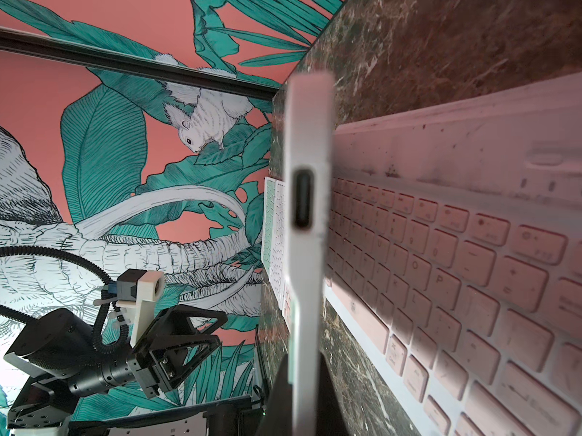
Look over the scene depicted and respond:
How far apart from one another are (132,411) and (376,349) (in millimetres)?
989

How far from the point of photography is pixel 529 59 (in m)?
0.110

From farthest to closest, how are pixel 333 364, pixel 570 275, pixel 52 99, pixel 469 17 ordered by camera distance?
pixel 52 99 → pixel 333 364 → pixel 469 17 → pixel 570 275

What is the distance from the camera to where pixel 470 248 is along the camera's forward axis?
9.9cm

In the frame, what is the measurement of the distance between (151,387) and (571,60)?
0.439 meters

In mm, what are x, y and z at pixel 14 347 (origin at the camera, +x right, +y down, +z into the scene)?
(-318, 140, 290)

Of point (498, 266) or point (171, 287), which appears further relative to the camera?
point (171, 287)

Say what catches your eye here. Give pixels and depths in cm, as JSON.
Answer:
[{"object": "pink keypad", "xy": [482, 264], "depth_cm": 9.4}]

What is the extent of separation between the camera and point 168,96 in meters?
0.686

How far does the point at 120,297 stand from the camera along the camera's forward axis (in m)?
0.316

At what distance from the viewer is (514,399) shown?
8.2cm

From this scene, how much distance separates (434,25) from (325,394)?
0.211m

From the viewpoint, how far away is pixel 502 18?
0.122 m

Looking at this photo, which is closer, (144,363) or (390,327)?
(390,327)

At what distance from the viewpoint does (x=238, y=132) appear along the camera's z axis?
74.5 cm

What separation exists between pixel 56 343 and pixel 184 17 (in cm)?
49.5

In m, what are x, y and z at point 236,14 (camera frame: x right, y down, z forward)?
(-0.088, -0.309, 0.409)

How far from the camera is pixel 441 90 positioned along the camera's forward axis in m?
0.156
